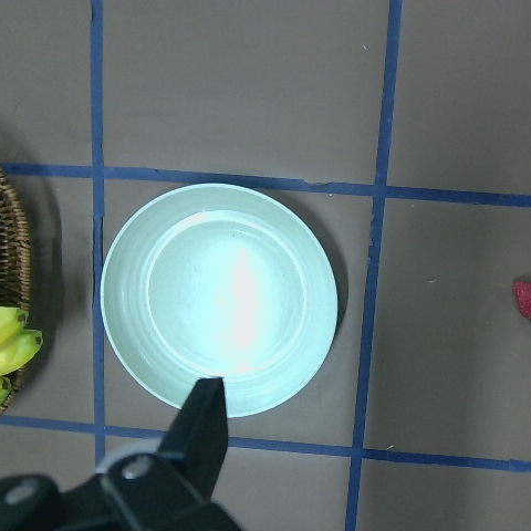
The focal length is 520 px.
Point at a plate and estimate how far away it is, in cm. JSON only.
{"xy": [219, 288], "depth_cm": 44.1}
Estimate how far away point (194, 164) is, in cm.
43.0
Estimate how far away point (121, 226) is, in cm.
44.2
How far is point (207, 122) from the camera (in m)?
0.423
